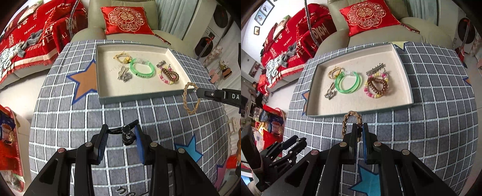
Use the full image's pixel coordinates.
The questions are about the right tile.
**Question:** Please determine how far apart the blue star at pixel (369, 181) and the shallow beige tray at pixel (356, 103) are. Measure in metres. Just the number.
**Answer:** 0.203

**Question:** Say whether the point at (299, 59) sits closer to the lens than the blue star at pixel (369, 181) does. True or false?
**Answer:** False

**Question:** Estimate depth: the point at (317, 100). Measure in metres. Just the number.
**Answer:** 0.293

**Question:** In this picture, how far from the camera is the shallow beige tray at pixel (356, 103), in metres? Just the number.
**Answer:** 0.240

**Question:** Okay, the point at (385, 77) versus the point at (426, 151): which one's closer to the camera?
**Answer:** point at (426, 151)

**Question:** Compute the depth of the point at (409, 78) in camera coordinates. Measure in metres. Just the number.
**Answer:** 0.219

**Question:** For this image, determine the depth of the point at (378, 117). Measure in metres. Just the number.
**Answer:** 0.212

